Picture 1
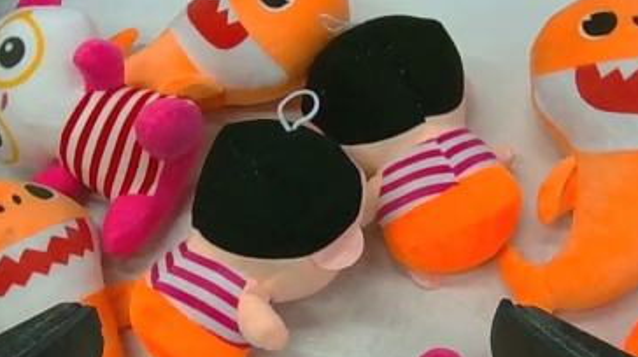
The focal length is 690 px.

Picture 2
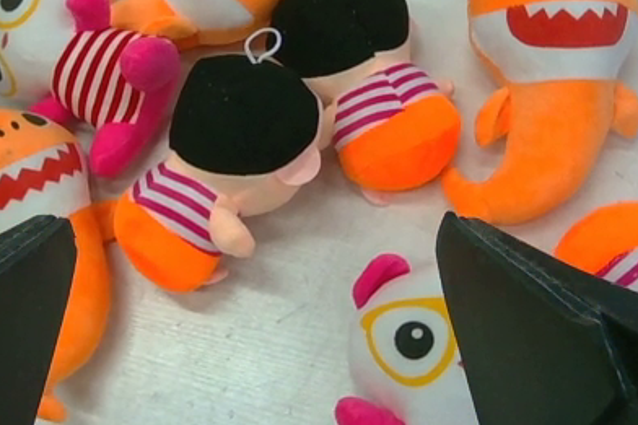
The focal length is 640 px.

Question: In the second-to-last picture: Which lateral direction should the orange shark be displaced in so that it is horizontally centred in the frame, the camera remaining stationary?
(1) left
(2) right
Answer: (1) left

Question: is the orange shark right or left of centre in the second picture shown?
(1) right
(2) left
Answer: (1) right

